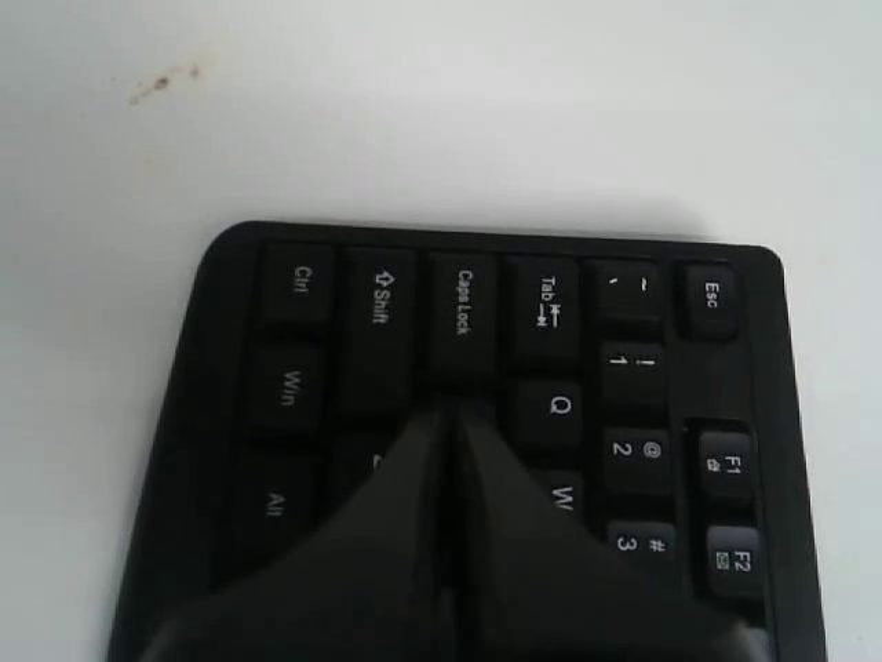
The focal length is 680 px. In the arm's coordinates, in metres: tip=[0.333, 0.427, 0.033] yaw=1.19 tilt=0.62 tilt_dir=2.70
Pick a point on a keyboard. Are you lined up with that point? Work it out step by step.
Keyboard: pixel (629, 362)
Going straight down, the gripper lands at: (434, 492)
Error right in the picture ≈ 0.041 m
Error up in the picture ≈ 0.028 m
Picture right, in the arm's axes = (cos(yaw), sin(yaw)) = (cos(1.19), sin(1.19)) = (0.372, 0.928)
Picture up, in the arm's axes = (-sin(yaw), cos(yaw)) = (-0.928, 0.372)
Move = error right × picture right + error up × picture up = 0.041 × (0.372, 0.928) + 0.028 × (-0.928, 0.372) = (-0.011, 0.048) m
Goal = tip + move = (0.333, 0.427) + (-0.011, 0.048) = (0.322, 0.475) m
Distance to move = √((-0.011)² + 0.048²) = 0.049 m
Lined up (within 0.02 m)? 0.049 ≥ 0.02, so no
